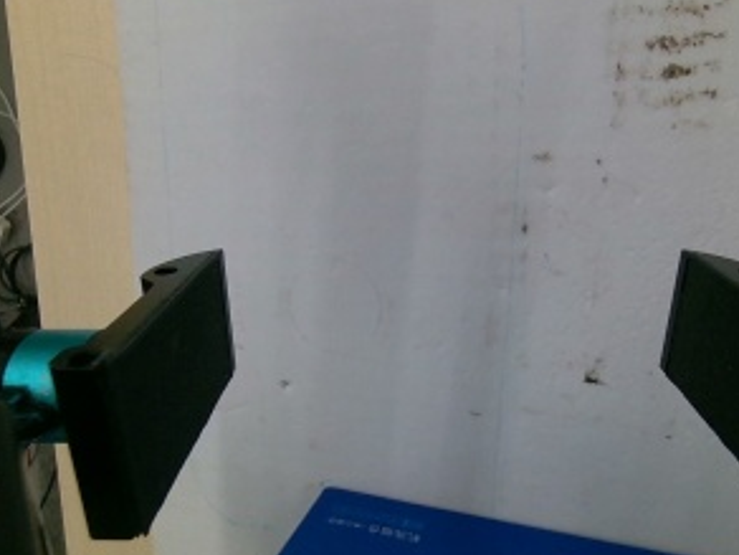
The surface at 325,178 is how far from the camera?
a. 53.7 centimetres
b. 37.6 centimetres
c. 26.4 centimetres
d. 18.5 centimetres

c

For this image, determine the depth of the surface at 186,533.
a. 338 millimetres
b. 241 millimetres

a

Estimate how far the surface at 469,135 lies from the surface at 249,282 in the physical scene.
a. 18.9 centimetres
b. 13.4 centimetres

b

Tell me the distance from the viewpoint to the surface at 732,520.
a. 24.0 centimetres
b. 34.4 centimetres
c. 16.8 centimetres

a

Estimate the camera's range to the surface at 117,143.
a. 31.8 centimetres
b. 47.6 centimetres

a

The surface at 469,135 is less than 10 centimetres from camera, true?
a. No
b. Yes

a

